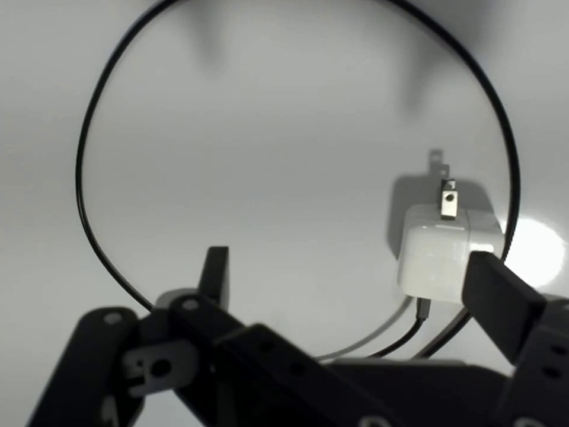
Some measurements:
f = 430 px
### the spot at pixel (530, 407) vs the spot at pixel (443, 226), which is further away
The spot at pixel (443, 226)

### Checking: how far is the spot at pixel (82, 407) from my camera right now, in inches?
3.1 in

### What is the direct line distance between the spot at pixel (443, 226) and the spot at pixel (530, 407), in inches?
6.0 in

### Which is closer to the camera if you compare the spot at pixel (400, 99) and the spot at pixel (76, 131)?
The spot at pixel (400, 99)

